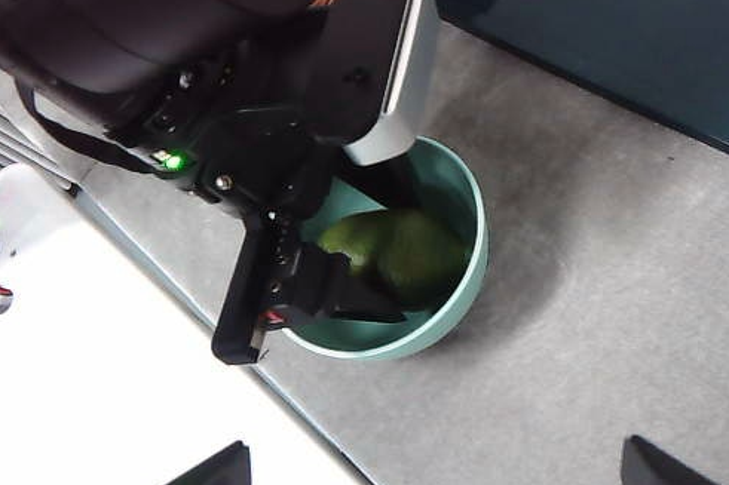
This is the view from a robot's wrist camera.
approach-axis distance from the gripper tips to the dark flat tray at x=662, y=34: 287 mm
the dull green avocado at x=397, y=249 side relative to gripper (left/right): left
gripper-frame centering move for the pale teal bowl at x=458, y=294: right by 9 mm and down by 31 mm
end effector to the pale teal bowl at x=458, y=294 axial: 167 mm
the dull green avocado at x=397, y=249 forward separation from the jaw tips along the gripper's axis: 195 mm
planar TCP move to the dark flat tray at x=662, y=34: right by 122 mm and up by 74 mm
